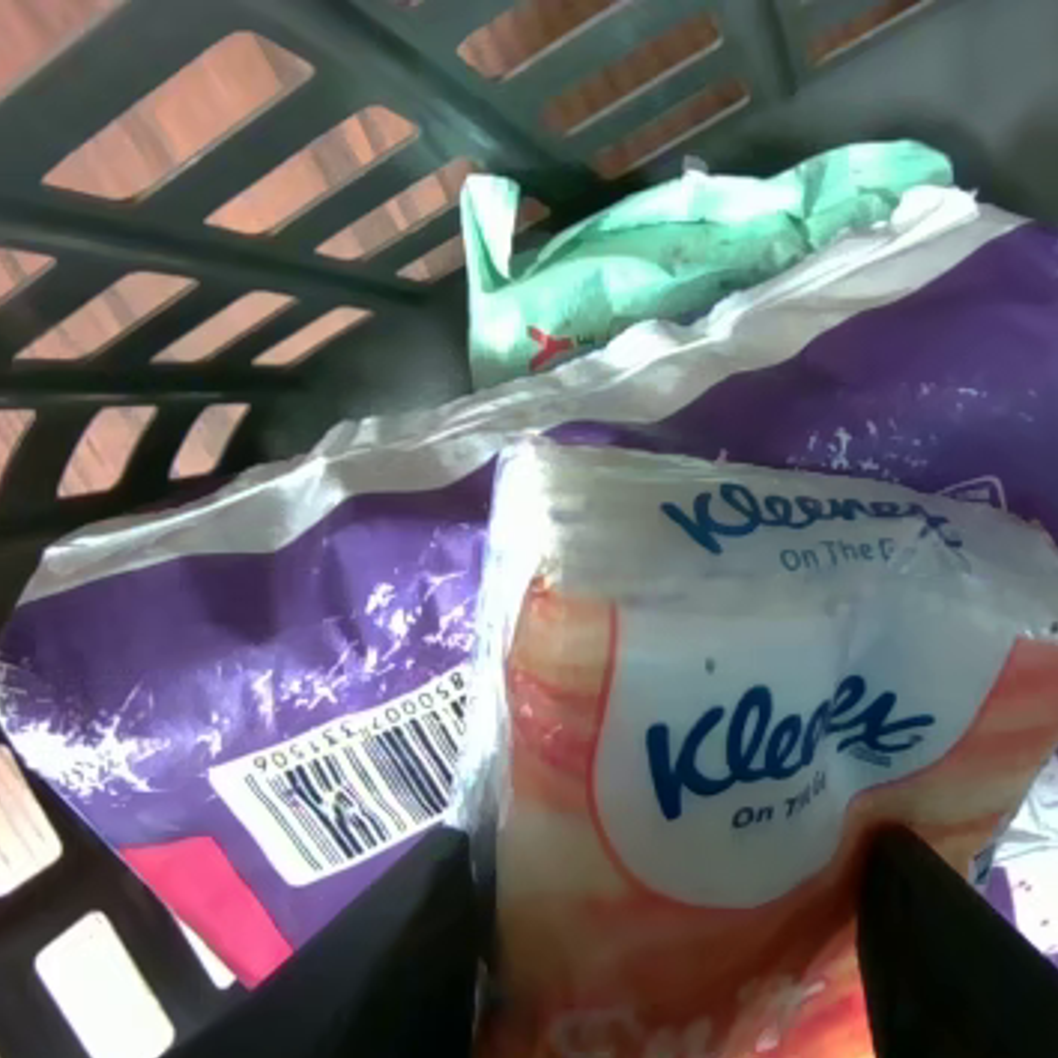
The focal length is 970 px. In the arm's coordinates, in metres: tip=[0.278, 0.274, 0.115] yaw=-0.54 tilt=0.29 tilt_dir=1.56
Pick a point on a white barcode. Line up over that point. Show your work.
White barcode: pixel (336, 793)
Where the gripper would land: (655, 883)
Error right in the image ~ -0.036 m
Error up in the image ~ 0.005 m
Image right, in the arm's axes = (cos(yaw), sin(yaw)) = (cos(-0.54), sin(-0.54)) = (0.858, -0.514)
Image up, in the arm's axes = (-sin(yaw), cos(yaw)) = (0.514, 0.858)
Move = error right * image right + error up * image up = -0.036 * (0.858, -0.514) + 0.005 * (0.514, 0.858) = (-0.028, 0.023) m
Goal = tip + move = (0.278, 0.274) + (-0.028, 0.023) = (0.250, 0.297) m
Distance to move = sqrt((-0.028)**2 + 0.023**2) = 0.036 m
Lined up before moving (within 0.02 m)? 0.036 >= 0.02, so no
